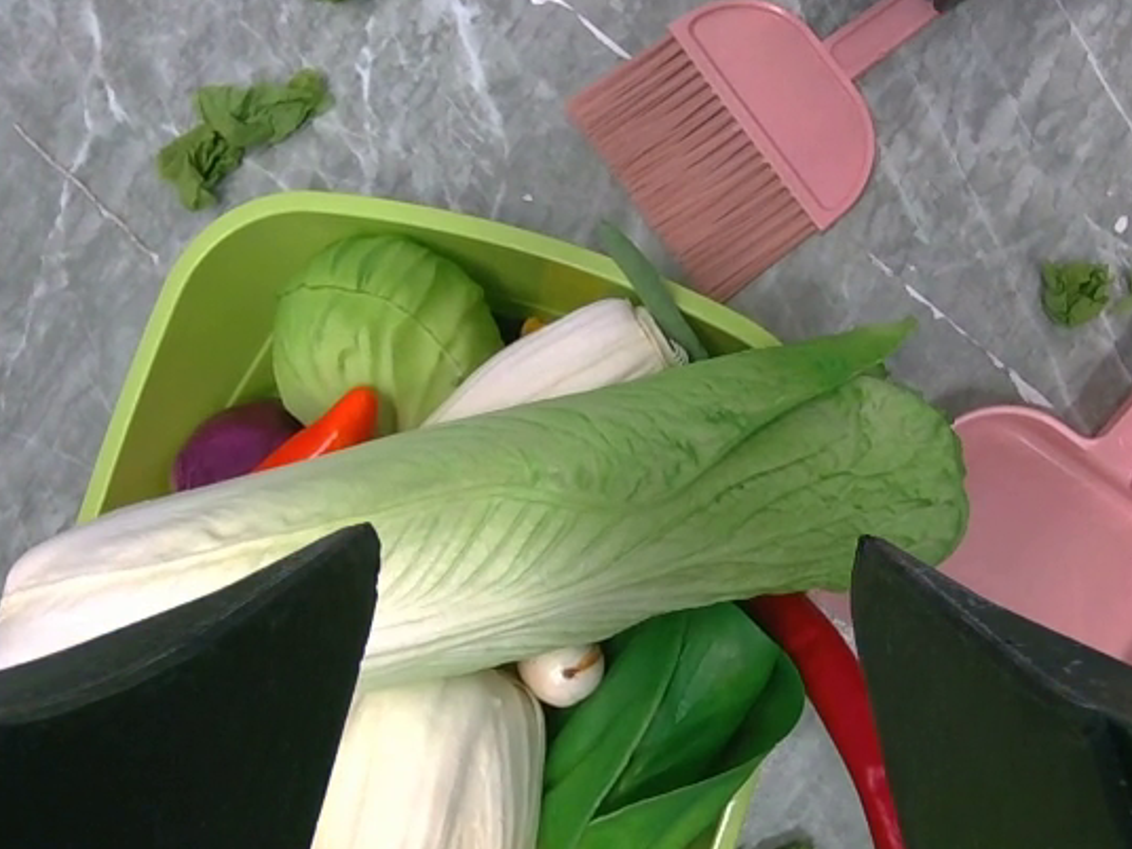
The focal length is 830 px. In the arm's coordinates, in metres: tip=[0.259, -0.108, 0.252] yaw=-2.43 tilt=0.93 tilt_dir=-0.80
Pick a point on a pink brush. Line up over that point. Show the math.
Pink brush: at (736, 131)
Spot straight below the gripper: (653, 530)
Offset right in the picture ≈ 0.025 m
Offset up in the picture ≈ 0.181 m
Picture right, in the arm's axes = (cos(yaw), sin(yaw)) = (cos(-2.43), sin(-2.43)) = (-0.757, -0.653)
Picture up, in the arm's axes = (-sin(yaw), cos(yaw)) = (0.653, -0.757)
Move = offset right × picture right + offset up × picture up = 0.025 × (-0.757, -0.653) + 0.181 × (0.653, -0.757) = (0.099, -0.153) m
Target = tip + move = (0.259, -0.108) + (0.099, -0.153) = (0.358, -0.261) m
Length of the move = √(0.099² + (-0.153)²) = 0.182 m
Lined up before moving (within 0.02 m)? 0.182 ≥ 0.02, so no
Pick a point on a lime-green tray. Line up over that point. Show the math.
Lime-green tray: at (199, 364)
Spot straight below the gripper: (653, 530)
Offset right in the picture ≈ -0.201 m
Offset up in the picture ≈ 0.062 m
Picture right, in the arm's axes = (cos(yaw), sin(yaw)) = (cos(-2.43), sin(-2.43)) = (-0.757, -0.653)
Picture up, in the arm's axes = (-sin(yaw), cos(yaw)) = (0.653, -0.757)
Move = offset right × picture right + offset up × picture up = -0.201 × (-0.757, -0.653) + 0.062 × (0.653, -0.757) = (0.193, 0.084) m
Target = tip + move = (0.259, -0.108) + (0.193, 0.084) = (0.452, -0.024) m
Length of the move = √(0.193² + 0.084²) = 0.210 m
Lined up before moving (within 0.02 m)? 0.210 ≥ 0.02, so no
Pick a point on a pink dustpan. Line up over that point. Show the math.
Pink dustpan: at (1078, 543)
Spot straight below the gripper: (653, 530)
Offset right in the picture ≈ 0.183 m
Offset up in the picture ≈ -0.010 m
Picture right, in the arm's axes = (cos(yaw), sin(yaw)) = (cos(-2.43), sin(-2.43)) = (-0.757, -0.653)
Picture up, in the arm's axes = (-sin(yaw), cos(yaw)) = (0.653, -0.757)
Move = offset right × picture right + offset up × picture up = 0.183 × (-0.757, -0.653) + (-0.010) × (0.653, -0.757) = (-0.145, -0.112) m
Target = tip + move = (0.259, -0.108) + (-0.145, -0.112) = (0.114, -0.220) m
Length of the move = √((-0.145)² + (-0.112)²) = 0.183 m
Lined up before moving (within 0.02 m)? 0.183 ≥ 0.02, so no
